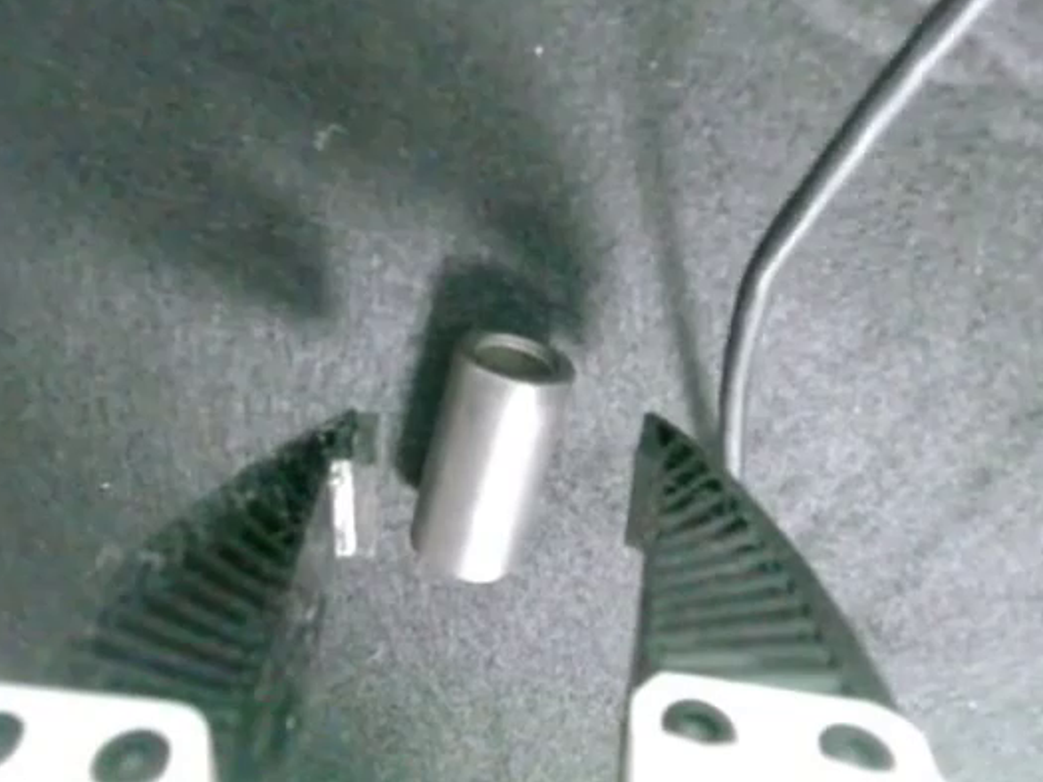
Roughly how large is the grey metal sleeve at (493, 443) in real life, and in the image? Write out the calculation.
True size ≈ 4.9 cm
Endpoints: (458, 577), (522, 337)
Size in pixels = √((522 − 458)² + (577 − 337)²) = 248 px
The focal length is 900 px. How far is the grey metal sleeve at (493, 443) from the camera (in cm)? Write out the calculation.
Depth = focal length × true size / size in pixels = 900 × 4.9 / 248 = 17.8 cm
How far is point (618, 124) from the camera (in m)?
0.165
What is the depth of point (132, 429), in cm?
19.4
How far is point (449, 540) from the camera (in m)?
0.175
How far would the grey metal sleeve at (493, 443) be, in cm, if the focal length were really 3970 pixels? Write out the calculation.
Depth = focal length × true size / size in pixels = 3970 × 4.9 / 248 = 78.4 cm
